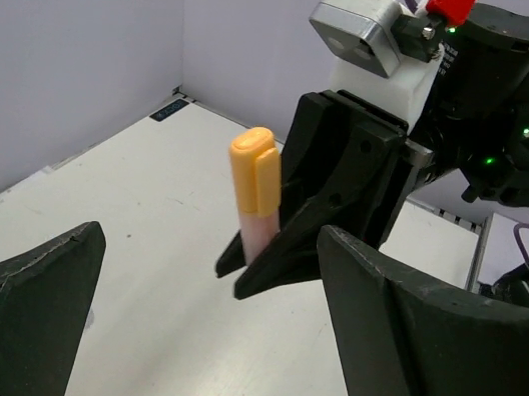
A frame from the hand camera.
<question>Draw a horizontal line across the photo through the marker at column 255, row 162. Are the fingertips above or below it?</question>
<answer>Below</answer>
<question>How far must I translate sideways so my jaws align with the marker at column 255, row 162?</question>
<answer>Right 2.0 centimetres</answer>
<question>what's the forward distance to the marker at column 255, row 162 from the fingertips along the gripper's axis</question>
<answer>Roughly 4.0 centimetres</answer>
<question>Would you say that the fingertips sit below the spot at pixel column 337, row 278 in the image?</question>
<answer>No</answer>
